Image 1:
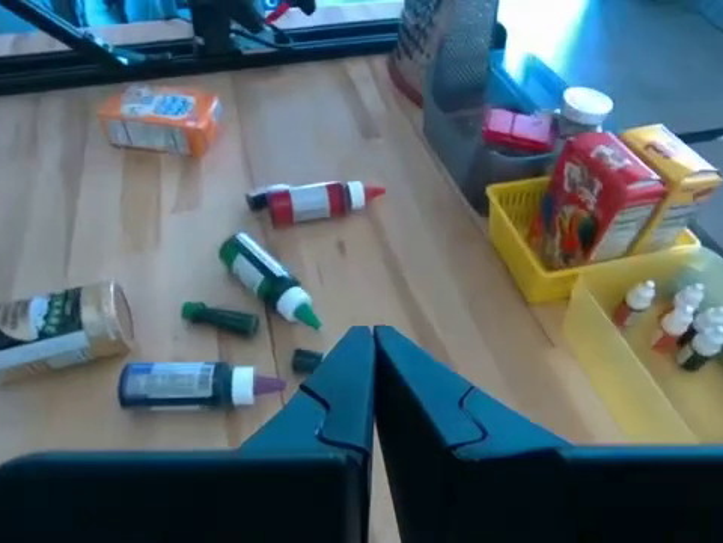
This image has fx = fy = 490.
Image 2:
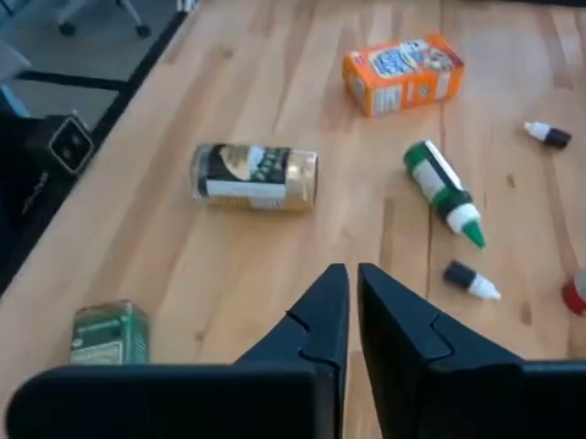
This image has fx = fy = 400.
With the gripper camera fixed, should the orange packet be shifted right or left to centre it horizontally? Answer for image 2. left
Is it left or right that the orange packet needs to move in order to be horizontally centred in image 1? right
